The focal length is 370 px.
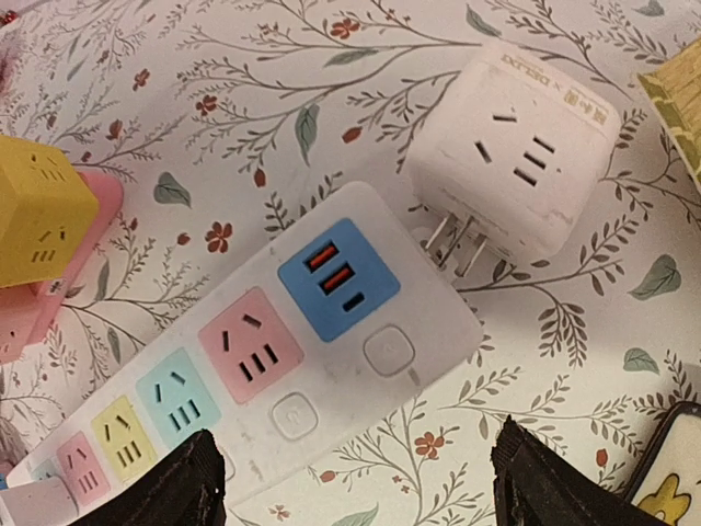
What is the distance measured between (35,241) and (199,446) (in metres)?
0.144

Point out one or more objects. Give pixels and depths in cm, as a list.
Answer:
- white cube [515,164]: 9.9 cm
- strip [372,318]: 12.6 cm
- yellow cube [38,214]: 13.3 cm

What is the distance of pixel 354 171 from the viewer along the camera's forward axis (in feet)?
0.557

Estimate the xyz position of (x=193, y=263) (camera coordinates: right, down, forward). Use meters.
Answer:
(-0.084, 0.002, 0.185)

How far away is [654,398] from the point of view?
128mm

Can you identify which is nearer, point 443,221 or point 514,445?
point 514,445

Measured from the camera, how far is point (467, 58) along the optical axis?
0.163 m

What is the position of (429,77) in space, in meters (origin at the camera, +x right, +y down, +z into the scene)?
(0.038, -0.090, 0.166)

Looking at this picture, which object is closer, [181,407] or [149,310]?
[181,407]

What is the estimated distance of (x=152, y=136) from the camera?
20.1cm

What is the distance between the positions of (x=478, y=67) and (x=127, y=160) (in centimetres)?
21.0

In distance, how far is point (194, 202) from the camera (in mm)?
188

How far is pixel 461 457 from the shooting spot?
0.146m

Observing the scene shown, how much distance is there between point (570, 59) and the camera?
0.493 ft

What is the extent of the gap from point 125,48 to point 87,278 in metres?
0.178

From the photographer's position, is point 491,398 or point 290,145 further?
point 290,145

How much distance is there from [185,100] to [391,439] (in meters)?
0.219

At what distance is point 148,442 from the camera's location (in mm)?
134
